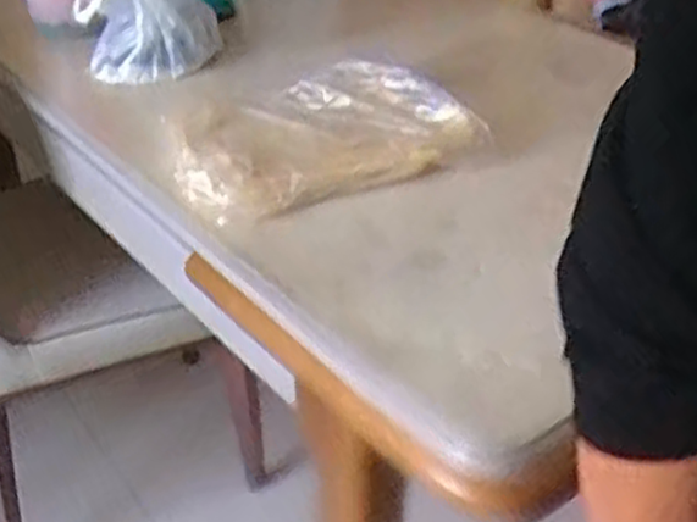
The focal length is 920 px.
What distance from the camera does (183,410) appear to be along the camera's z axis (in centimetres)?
179.8

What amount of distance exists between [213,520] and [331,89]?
3.118ft

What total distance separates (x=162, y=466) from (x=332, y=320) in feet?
3.751

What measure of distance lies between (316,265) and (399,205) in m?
0.125

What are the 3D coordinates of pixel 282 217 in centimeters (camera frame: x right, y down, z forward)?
(-6.2, -4.1, 86.0)

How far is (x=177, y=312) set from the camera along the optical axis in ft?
4.209

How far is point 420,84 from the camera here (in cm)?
100.5

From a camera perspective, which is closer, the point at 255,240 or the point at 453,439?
the point at 453,439

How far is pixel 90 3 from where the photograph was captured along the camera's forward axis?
3.375 feet

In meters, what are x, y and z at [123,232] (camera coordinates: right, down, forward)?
(-0.291, -0.037, 1.187)

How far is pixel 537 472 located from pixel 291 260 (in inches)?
11.64

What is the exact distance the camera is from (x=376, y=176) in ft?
3.006

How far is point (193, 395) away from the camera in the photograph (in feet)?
5.926

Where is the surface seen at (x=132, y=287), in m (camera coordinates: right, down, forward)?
(-0.300, 0.036, 1.272)

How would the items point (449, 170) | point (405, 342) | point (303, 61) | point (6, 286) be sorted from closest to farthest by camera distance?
point (405, 342) < point (449, 170) < point (303, 61) < point (6, 286)

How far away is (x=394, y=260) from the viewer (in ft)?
2.691

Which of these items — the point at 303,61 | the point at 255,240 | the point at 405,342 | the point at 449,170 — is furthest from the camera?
the point at 303,61

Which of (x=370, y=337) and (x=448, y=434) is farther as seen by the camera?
(x=370, y=337)

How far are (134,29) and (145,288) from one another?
1.146 ft

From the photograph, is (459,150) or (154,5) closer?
(459,150)

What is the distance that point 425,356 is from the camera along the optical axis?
2.310 ft

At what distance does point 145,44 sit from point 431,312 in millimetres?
558

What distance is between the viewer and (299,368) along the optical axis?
31.12 inches
